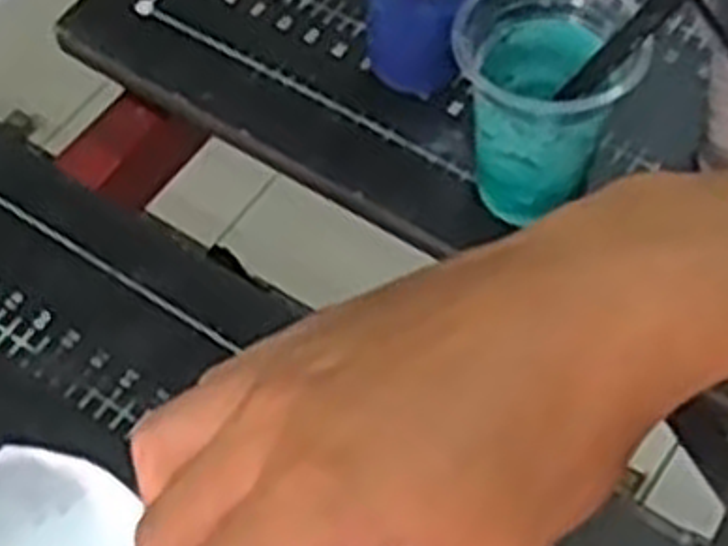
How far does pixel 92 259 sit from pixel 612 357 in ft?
1.49

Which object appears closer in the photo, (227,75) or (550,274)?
(550,274)

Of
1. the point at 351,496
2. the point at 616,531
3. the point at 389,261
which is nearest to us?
the point at 351,496

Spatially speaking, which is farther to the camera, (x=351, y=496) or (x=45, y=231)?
(x=45, y=231)

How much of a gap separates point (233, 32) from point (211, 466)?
511mm

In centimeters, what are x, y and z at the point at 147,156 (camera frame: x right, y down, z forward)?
(-13.1, -7.0, 82.0)

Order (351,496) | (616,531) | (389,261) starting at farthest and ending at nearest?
(389,261) → (616,531) → (351,496)

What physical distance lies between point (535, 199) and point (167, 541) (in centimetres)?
40.1

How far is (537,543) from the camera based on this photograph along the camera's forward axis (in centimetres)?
31.9

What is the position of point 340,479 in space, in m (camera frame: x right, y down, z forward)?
(-0.005, 0.045, 0.303)

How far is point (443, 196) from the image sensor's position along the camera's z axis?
29.09 inches

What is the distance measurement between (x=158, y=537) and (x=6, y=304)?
0.39 meters

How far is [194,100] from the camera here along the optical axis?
2.544 feet

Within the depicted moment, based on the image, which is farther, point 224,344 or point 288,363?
point 224,344

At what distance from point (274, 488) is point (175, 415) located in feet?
0.15

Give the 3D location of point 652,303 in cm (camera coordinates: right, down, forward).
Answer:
(6.2, 0.6, 30.8)

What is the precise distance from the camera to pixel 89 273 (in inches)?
27.91

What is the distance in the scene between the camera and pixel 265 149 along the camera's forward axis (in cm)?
76.0

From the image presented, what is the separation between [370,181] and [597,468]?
44.3 cm

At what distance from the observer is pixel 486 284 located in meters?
0.32

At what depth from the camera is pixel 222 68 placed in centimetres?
78.5

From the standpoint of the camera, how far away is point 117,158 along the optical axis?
82.4 centimetres

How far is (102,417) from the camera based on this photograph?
0.67 metres
